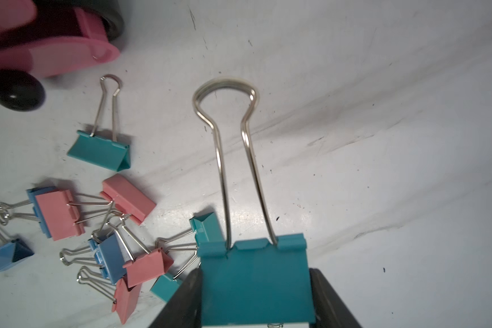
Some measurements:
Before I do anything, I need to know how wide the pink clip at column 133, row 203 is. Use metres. Approximately 0.027 m.
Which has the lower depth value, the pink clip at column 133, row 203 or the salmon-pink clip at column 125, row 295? The pink clip is closer.
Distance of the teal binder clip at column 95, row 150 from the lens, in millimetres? Looks like 175 mm.
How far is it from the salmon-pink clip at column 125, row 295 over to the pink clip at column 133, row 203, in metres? ~0.109 m
